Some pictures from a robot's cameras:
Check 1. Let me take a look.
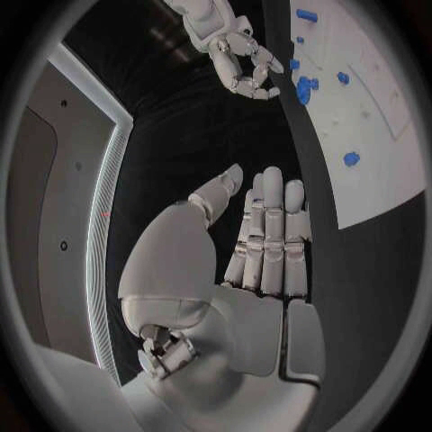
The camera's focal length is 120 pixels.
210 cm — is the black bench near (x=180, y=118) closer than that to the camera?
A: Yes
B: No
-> A
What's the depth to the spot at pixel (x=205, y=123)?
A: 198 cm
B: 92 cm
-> B
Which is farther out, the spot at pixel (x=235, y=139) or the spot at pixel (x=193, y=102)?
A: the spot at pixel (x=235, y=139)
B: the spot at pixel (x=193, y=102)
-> B
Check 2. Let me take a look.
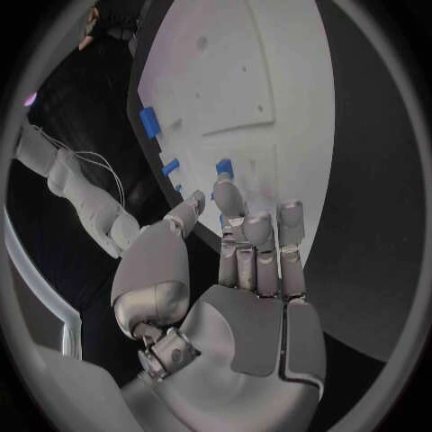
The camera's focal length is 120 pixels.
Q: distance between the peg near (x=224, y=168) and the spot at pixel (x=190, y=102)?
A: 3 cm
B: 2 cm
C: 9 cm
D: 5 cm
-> C
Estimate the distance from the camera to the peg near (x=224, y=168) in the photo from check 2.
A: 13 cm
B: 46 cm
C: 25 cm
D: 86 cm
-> A
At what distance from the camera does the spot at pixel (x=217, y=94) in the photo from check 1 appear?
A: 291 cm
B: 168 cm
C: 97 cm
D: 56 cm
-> C
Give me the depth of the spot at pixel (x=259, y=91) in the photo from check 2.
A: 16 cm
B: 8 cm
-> B
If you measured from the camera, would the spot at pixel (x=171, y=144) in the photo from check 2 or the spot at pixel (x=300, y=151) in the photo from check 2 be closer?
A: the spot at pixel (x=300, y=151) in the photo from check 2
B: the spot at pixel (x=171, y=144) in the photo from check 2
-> A
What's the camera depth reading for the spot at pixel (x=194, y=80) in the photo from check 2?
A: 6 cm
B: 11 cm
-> B
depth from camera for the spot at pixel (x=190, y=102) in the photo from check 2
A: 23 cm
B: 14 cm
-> B
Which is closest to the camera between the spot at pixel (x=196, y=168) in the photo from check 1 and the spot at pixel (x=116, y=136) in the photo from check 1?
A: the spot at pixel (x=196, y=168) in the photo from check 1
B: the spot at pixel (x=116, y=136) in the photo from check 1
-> A
